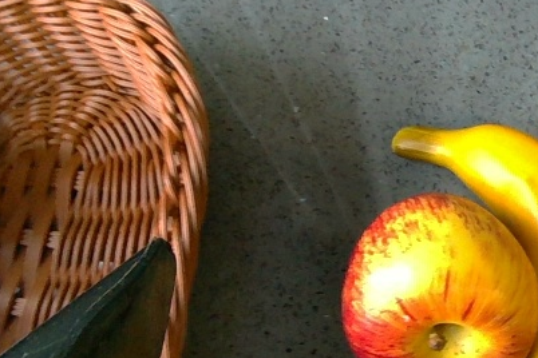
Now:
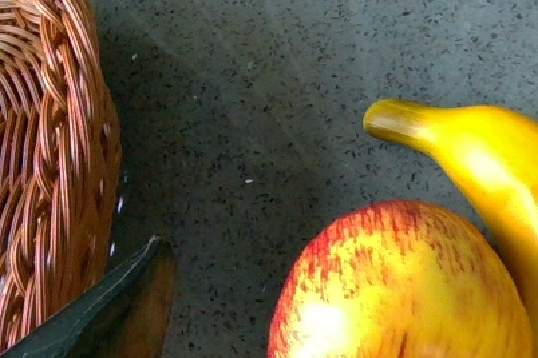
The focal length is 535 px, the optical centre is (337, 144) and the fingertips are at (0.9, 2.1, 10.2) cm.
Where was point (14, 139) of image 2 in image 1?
[113, 177]
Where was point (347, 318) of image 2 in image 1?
[406, 265]
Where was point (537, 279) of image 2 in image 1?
out of view
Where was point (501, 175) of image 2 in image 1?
[504, 174]
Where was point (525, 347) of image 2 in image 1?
[532, 284]
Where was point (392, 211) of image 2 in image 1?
[427, 198]
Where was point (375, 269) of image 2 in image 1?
[421, 232]
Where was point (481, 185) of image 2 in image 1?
[488, 182]
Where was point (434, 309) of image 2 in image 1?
[466, 253]
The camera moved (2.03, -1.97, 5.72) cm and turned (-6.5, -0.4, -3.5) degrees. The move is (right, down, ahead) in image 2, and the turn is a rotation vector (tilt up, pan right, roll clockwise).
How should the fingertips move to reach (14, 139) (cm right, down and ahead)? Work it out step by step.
In image 1: (113, 177)
Lens distortion: small
With the camera's turn undone = (113, 177) rotated by (6.5, 0.4, 3.5) degrees = (117, 103)
Parallax in x = 117 − 14 = 103 px
Pixels from centre = 117 − 337 = -220 px
Depth = (focal length × move right − pixels from centre × move ahead) ÷ parallax = (535 × 2.03 − (-220) × 5.72) ÷ 103 = (1086.05 − (-1258.4)) ÷ 103 = 2344.45 ÷ 103 = 22.8 cm
Right of the camera = (x − centre x) × depth ÷ focal length = (14 − 337) × 22.8 ÷ 535 = -13.8 cm
Down from the camera = (y − centre y) × depth ÷ focal length = (139 − 144) × 22.8 ÷ 535 = -0.2 cm
Offset = (right, down, depth) − fingertips = (-13.8, -0.2, 22.8) − (0.9, 2.1, 10.2) = (-14.7, -2.3, 12.6) cm
Between the fingers? no
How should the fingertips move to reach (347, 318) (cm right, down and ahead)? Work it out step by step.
In image 1: (406, 265)
Lens distortion: small
With the camera's turn undone = (406, 265) rotated by (6.5, 0.4, 3.5) degrees = (403, 207)
Parallax in y = 207 − 318 = -111 px
Pixels from centre = 207 − 144 = 63 px
Depth = (focal length × move down − pixels from centre × move ahead) ÷ parallax = (535 × (-1.97) − 63 × 5.72) ÷ (-111) = (-1053.95 − 360.36) ÷ (-111) = -1414.31 ÷ (-111) = 12.7 cm
Right of the camera = (x − centre x) × depth ÷ focal length = (347 − 337) × 12.7 ÷ 535 = 0.2 cm
Down from the camera = (y − centre y) × depth ÷ focal length = (318 − 144) × 12.7 ÷ 535 = 4.1 cm
Offset = (right, down, depth) − fingertips = (0.2, 4.1, 12.7) − (0.9, 2.1, 10.2) = (-0.7, 2.0, 2.5) cm
Between the fingers? no
